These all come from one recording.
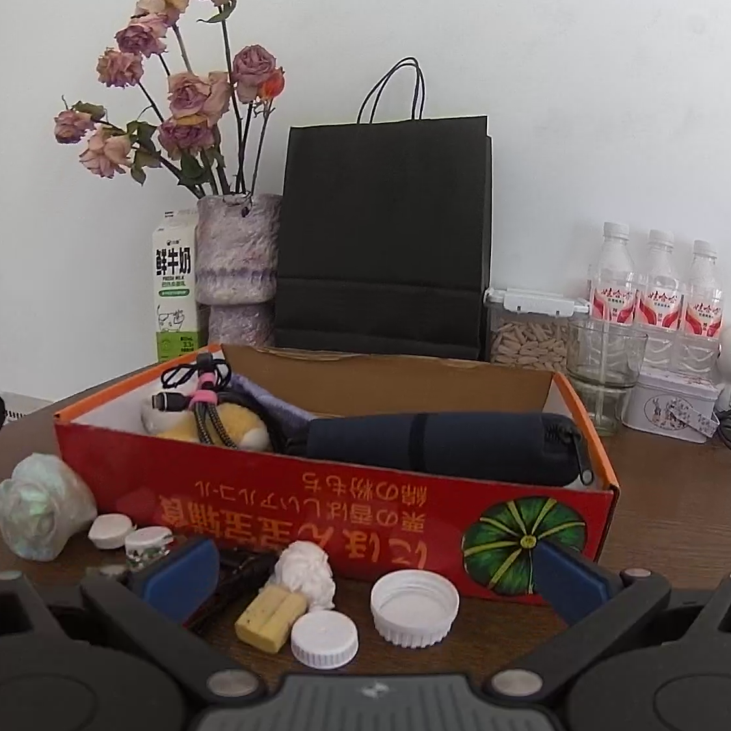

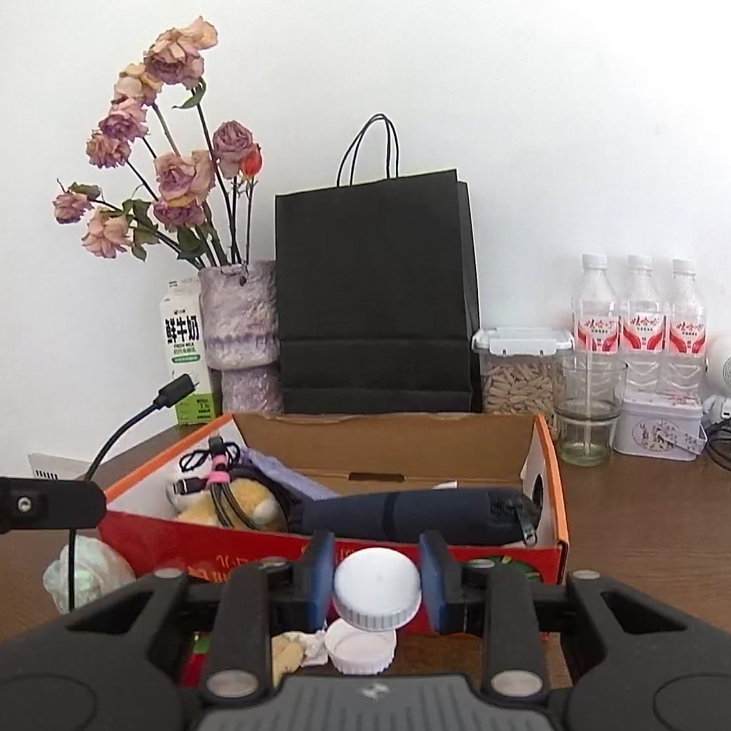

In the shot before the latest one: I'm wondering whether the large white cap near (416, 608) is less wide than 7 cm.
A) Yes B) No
A
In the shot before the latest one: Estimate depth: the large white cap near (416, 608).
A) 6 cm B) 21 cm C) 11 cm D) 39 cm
B
